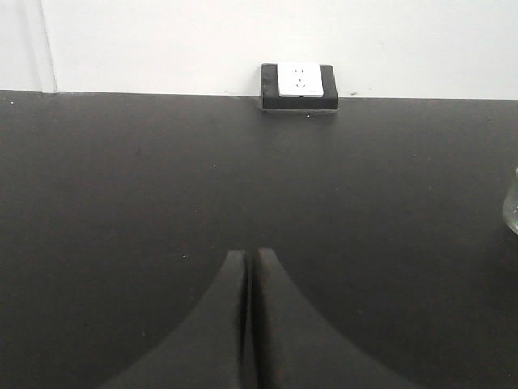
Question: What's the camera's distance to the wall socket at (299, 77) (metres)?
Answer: It's about 0.786 m away.

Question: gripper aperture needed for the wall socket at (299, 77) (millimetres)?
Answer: About 85 mm across.

